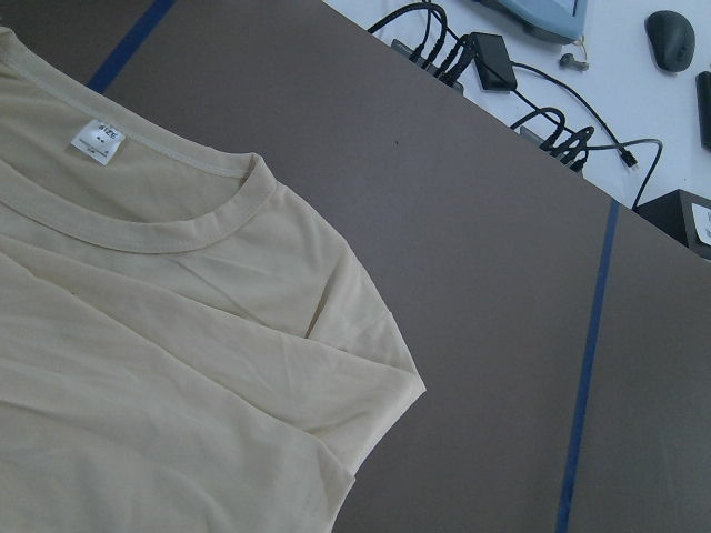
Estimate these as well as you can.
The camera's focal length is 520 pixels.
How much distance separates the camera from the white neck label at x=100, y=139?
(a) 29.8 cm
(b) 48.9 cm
a
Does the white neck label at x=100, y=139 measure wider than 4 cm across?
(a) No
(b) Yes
a
